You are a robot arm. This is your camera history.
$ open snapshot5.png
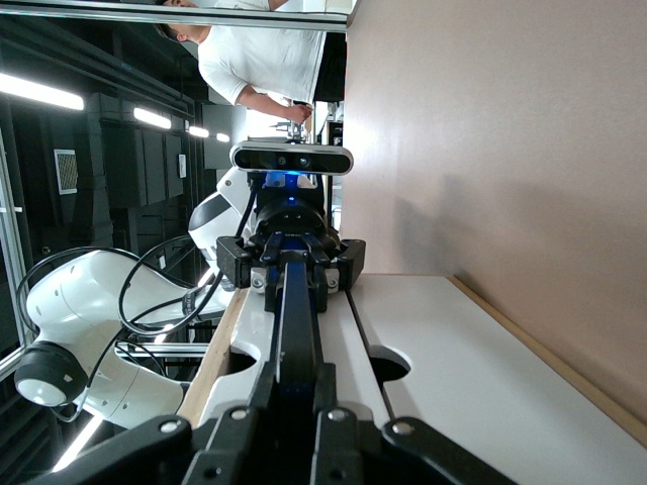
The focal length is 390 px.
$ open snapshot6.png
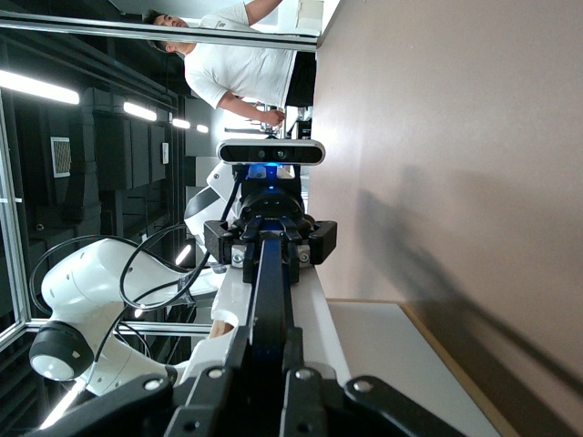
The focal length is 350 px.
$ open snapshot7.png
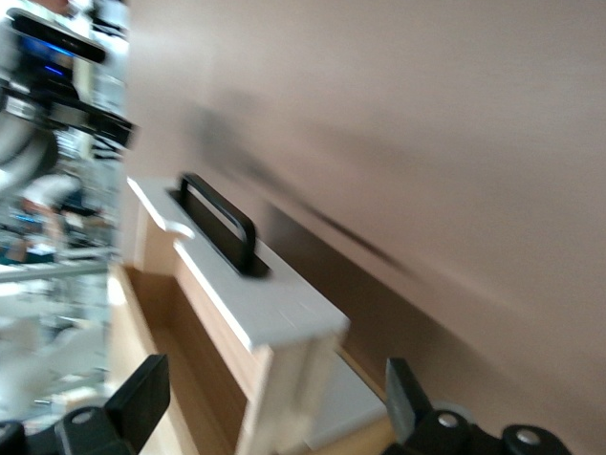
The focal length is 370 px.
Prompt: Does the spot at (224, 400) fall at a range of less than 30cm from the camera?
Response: nope

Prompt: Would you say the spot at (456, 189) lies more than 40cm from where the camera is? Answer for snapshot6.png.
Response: nope

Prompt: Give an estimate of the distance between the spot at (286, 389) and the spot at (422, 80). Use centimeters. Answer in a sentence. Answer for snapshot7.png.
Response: The distance of the spot at (286, 389) from the spot at (422, 80) is about 28.1cm.

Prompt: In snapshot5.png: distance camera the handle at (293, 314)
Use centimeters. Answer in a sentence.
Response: Looking through the camera, the handle at (293, 314) is about 18.0cm away.

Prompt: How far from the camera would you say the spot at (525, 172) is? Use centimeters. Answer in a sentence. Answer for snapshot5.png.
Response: In camera coordinates, the spot at (525, 172) has a depth of 26.8cm.

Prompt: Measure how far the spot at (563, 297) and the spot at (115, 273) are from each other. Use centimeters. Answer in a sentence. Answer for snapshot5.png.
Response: The estimated distance from the spot at (115, 273) to the spot at (563, 297) is 50.7cm.

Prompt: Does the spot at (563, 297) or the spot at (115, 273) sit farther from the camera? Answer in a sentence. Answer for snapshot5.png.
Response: Of the spot at (563, 297) and the spot at (115, 273), the more distant from the viewpoint is the spot at (115, 273).

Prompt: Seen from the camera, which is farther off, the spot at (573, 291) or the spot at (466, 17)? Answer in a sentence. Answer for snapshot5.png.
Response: Of the spot at (573, 291) and the spot at (466, 17), the more distant from the viewpoint is the spot at (466, 17).

